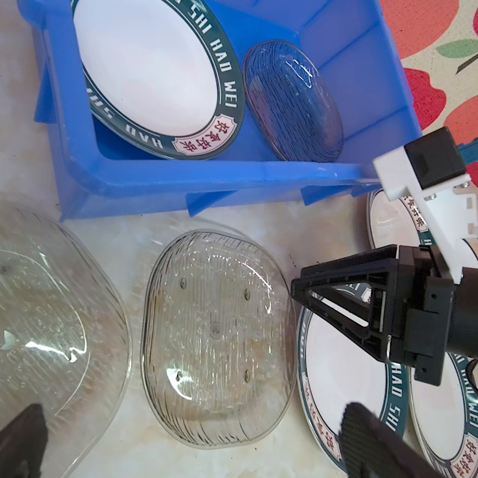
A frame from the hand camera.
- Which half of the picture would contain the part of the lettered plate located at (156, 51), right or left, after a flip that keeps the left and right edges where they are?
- left
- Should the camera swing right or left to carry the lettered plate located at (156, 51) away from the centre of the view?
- right
